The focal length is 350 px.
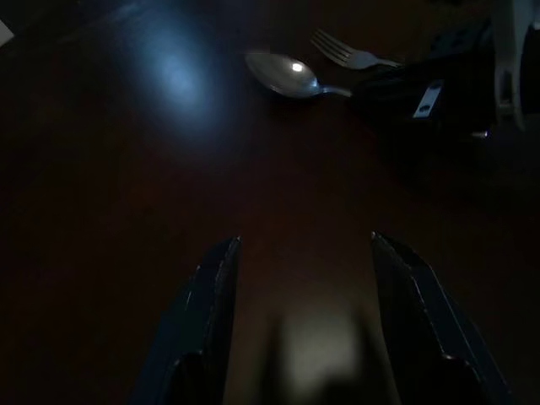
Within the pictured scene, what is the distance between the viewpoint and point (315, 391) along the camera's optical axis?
16.5cm

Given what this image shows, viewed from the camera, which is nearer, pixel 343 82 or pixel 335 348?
pixel 335 348

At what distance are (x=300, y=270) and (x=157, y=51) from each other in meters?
0.246

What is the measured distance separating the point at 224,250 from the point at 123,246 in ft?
0.465

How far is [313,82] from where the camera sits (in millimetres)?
268

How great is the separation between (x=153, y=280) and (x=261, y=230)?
0.070 m

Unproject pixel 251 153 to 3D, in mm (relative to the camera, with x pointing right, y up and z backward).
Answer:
(-15, 34, -245)

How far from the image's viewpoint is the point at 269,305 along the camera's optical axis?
188mm

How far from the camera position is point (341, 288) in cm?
19.2

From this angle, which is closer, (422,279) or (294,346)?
(422,279)

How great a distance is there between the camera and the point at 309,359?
0.172 metres

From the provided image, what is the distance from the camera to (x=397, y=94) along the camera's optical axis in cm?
22.8

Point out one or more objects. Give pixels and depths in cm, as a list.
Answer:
- spoon (283, 75): 26.4 cm

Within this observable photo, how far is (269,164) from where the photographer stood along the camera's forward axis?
240 millimetres

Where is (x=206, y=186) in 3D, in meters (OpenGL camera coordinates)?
(-0.045, 0.010, -0.233)

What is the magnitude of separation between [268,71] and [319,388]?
0.215 meters

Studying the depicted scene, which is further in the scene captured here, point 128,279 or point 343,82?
point 343,82

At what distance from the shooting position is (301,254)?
0.204 meters
